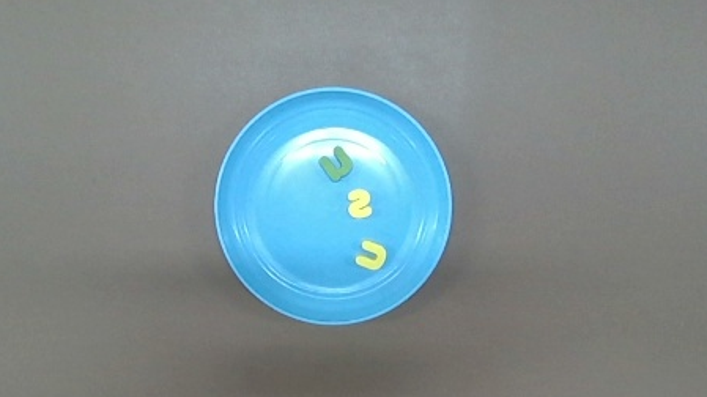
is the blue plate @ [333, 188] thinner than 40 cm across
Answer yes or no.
yes
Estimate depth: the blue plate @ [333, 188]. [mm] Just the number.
521
